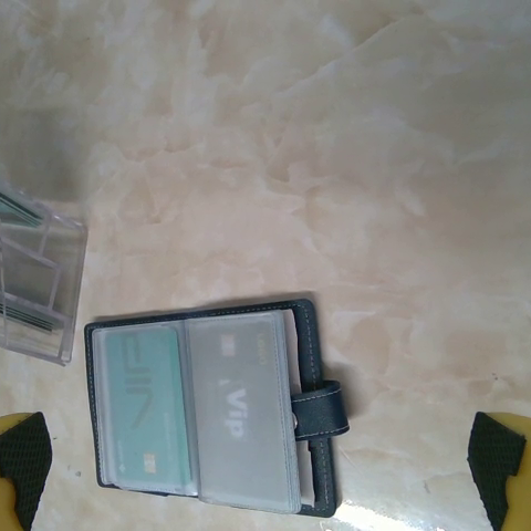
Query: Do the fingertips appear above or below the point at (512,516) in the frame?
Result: Above.
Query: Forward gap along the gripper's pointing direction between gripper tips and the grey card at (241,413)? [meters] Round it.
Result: 0.10 m.
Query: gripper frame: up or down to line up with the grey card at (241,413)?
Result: Down.
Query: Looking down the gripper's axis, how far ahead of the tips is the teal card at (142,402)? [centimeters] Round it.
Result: 12 cm.
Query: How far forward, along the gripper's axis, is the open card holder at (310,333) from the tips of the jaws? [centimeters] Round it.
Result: 11 cm.
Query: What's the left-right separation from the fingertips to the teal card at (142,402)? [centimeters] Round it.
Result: Left by 7 cm.
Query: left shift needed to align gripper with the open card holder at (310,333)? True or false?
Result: False.
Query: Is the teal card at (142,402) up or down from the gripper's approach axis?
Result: Down.
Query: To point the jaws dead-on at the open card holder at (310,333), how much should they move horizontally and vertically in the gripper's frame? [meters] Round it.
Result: Right by 0.03 m; down by 0.05 m.
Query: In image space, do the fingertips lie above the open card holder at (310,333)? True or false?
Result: False.
